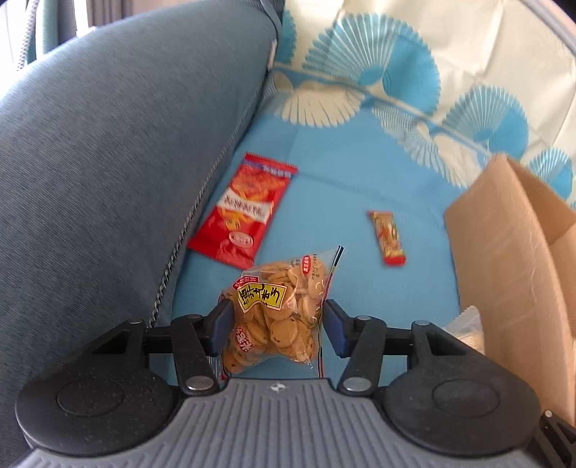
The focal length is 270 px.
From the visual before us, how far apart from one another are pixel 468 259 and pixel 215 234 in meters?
0.28

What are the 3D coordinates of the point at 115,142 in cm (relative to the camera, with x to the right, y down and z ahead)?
(-7.8, -4.7, 10.4)

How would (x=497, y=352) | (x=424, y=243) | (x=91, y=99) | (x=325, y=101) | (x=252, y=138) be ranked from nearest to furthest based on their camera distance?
(x=91, y=99), (x=497, y=352), (x=424, y=243), (x=252, y=138), (x=325, y=101)

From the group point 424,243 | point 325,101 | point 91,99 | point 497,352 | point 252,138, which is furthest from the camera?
point 325,101

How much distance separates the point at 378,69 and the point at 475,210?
292 mm

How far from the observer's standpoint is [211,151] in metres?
0.22

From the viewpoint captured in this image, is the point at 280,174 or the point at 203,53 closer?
the point at 203,53

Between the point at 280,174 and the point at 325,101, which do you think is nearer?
the point at 280,174

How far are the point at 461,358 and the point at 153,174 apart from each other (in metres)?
0.16

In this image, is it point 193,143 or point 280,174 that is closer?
point 193,143

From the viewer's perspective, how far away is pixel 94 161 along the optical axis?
93 mm

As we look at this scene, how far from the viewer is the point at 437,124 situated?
425mm

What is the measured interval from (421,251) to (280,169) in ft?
0.62

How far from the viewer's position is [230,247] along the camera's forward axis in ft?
0.78

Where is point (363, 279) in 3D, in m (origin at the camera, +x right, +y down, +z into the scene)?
(0.079, 0.036, 0.246)

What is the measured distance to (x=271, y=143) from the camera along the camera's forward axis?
1.087ft

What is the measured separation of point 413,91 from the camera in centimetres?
39.6

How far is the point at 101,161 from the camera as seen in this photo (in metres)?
0.10

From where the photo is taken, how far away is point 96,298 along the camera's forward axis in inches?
3.74

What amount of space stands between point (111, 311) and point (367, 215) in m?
0.26

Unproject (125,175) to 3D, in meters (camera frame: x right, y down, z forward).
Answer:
(-0.073, -0.031, 0.109)

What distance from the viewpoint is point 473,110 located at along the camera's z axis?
0.39m

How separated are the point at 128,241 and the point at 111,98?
3.01 inches
